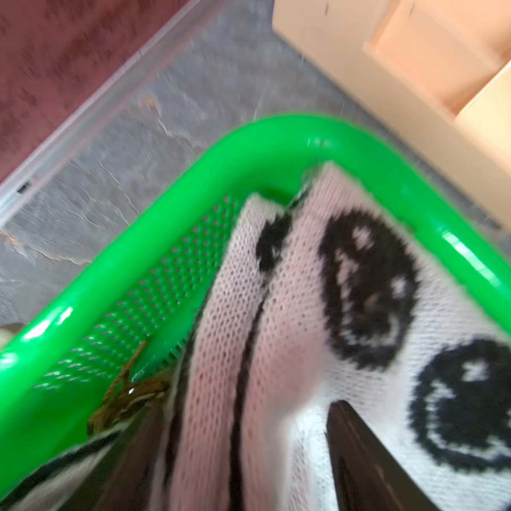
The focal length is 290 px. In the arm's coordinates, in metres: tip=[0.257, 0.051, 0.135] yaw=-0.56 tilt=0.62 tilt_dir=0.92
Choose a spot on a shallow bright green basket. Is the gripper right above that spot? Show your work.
Shallow bright green basket: at (15, 417)
Where the gripper would land: (236, 350)
Error right in the image ≈ -0.107 m
Error up in the image ≈ -0.015 m
Image right, in the arm's axes = (cos(yaw), sin(yaw)) = (cos(-0.56), sin(-0.56)) = (0.847, -0.531)
Image up, in the arm's axes = (-sin(yaw), cos(yaw)) = (0.531, 0.847)
Move = error right × image right + error up × image up = -0.107 × (0.847, -0.531) + (-0.015) × (0.531, 0.847) = (-0.099, 0.044) m
New position = tip + move = (0.257, 0.051) + (-0.099, 0.044) = (0.158, 0.095) m
Length of the move = √((-0.099)² + 0.044²) = 0.108 m
Lined up (within 0.02 m)? 0.108 ≥ 0.02, so no
